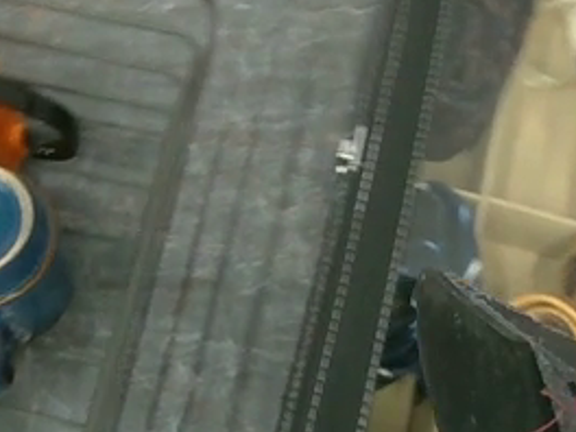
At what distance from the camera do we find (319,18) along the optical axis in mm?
501

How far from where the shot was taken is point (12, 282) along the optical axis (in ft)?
1.087

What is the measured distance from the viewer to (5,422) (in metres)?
0.400

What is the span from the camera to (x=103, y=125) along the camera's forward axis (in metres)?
0.461

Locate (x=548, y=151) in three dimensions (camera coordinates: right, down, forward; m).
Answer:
(0.120, -0.031, 0.414)

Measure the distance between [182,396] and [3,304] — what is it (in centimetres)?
11.4

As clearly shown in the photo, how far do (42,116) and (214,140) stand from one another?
11.6 cm

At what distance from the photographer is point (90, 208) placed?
443mm

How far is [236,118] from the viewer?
0.471m

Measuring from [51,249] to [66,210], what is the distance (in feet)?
0.324

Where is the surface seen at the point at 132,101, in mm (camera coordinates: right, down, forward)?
(-87, -64, 467)

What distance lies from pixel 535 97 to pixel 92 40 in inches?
9.45

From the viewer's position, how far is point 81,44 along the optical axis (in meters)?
0.475

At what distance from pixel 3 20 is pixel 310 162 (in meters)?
0.195

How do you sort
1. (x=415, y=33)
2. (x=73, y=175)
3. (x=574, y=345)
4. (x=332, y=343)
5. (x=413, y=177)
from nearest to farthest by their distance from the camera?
(x=574, y=345), (x=332, y=343), (x=413, y=177), (x=415, y=33), (x=73, y=175)

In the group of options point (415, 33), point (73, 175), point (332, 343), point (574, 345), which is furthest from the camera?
point (73, 175)

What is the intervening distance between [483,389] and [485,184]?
0.941 ft

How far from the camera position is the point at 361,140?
1.330 ft

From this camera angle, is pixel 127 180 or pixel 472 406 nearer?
pixel 472 406

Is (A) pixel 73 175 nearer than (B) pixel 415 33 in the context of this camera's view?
No

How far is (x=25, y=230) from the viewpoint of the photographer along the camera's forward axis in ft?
1.074

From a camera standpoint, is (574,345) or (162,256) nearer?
(574,345)

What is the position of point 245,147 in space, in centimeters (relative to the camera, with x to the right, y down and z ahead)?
(-2.4, -3.8, 46.6)
